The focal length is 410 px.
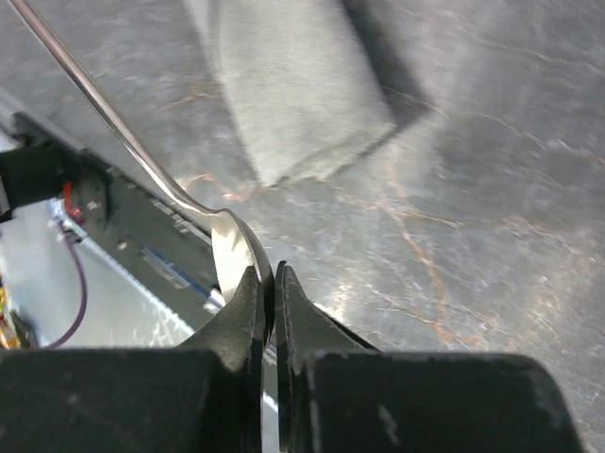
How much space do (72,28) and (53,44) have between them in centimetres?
25.3

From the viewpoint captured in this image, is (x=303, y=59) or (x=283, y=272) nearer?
(x=283, y=272)

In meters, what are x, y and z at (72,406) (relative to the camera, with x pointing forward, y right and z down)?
(0.030, -0.018, 0.014)

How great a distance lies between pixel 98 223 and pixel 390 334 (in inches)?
13.30

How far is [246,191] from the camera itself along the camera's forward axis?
0.30m

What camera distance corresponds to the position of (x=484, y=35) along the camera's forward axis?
0.606ft

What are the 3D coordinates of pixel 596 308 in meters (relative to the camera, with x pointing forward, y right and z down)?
(0.196, 0.135, 0.038)

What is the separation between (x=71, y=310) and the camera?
610 millimetres

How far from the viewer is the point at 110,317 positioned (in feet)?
1.71

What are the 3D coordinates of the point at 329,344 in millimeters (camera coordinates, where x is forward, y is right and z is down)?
(80, 5, 23)

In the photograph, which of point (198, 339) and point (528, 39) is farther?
point (528, 39)

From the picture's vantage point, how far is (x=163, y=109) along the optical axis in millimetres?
326

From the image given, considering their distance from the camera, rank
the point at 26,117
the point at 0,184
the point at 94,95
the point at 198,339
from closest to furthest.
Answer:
1. the point at 198,339
2. the point at 94,95
3. the point at 0,184
4. the point at 26,117

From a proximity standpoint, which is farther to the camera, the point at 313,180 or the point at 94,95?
the point at 313,180

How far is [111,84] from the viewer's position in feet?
1.17

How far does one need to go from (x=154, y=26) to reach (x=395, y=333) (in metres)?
0.28

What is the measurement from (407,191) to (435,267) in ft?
0.15

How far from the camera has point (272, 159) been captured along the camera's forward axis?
0.24 m

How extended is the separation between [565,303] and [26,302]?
85.3 cm

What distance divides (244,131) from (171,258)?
7.37 inches

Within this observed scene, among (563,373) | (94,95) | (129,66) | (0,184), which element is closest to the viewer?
(94,95)

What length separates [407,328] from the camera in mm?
260

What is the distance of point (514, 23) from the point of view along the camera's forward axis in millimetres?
177
